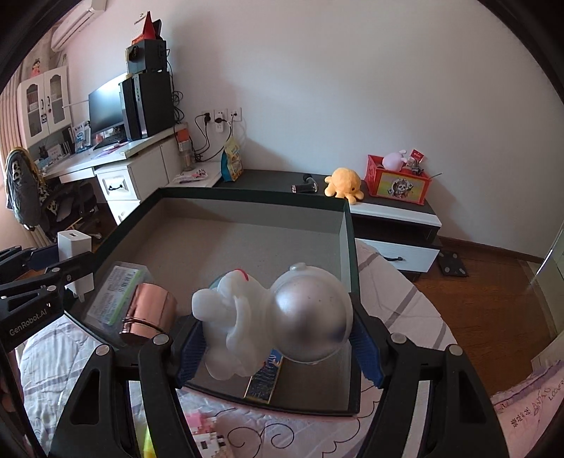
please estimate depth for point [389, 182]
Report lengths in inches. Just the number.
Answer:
37.2
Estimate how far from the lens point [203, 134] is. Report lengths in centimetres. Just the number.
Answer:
113.2
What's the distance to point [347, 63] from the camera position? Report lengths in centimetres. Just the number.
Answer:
77.3
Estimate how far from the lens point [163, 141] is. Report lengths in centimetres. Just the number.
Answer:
96.8
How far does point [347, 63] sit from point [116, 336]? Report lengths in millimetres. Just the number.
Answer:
1266
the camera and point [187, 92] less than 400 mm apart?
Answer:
No.
